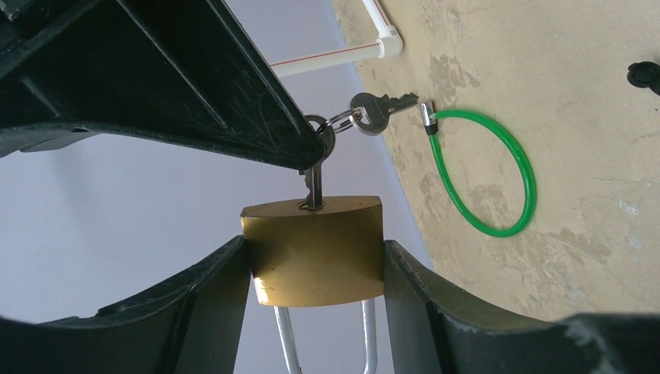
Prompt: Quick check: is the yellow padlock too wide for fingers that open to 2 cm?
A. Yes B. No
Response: A.

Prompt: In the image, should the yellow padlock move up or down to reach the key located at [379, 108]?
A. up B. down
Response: A.

